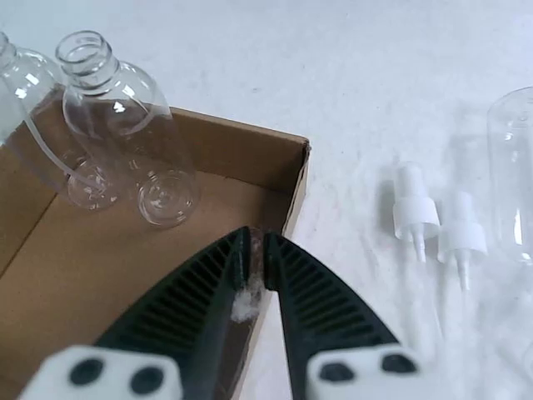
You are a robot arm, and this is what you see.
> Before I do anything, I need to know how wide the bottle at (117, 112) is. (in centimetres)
4 centimetres
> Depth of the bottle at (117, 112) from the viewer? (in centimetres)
15 centimetres
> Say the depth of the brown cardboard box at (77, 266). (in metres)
0.22 metres
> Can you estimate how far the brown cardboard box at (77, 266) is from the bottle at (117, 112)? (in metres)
0.11 metres
